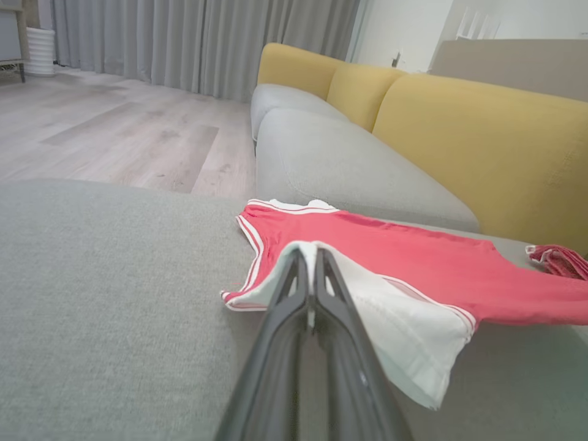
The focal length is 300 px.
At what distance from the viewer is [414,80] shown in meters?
1.396

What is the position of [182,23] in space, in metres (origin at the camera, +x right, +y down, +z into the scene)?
(-1.139, -2.024, 3.152)

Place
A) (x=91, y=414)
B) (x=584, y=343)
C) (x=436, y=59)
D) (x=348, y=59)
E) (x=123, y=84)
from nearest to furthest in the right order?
(x=91, y=414) → (x=584, y=343) → (x=436, y=59) → (x=123, y=84) → (x=348, y=59)

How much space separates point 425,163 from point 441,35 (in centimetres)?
105.2

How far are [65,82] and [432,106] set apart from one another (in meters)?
2.901

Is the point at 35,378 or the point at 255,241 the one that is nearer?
the point at 35,378

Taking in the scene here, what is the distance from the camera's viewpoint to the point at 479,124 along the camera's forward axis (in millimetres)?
900

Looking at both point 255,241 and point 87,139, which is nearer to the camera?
point 255,241

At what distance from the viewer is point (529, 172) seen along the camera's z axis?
0.710 m

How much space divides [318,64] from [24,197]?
267.2cm

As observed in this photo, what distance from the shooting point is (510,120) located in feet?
2.599

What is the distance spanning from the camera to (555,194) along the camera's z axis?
672 millimetres

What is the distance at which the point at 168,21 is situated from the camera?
3.129 meters

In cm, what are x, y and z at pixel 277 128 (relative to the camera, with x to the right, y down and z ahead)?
(-6.4, -35.6, 118.4)

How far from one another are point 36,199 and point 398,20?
8.645ft

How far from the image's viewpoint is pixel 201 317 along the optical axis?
24.9cm

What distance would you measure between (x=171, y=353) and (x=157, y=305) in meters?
0.051

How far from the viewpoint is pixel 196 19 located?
3.145m

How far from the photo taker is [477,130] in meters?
0.905

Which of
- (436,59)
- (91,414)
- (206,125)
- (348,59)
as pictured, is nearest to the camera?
(91,414)

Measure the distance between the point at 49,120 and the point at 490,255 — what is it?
2144 millimetres

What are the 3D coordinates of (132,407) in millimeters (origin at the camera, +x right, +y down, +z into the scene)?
(-102, 118, 184)

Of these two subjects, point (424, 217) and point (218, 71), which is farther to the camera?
point (218, 71)
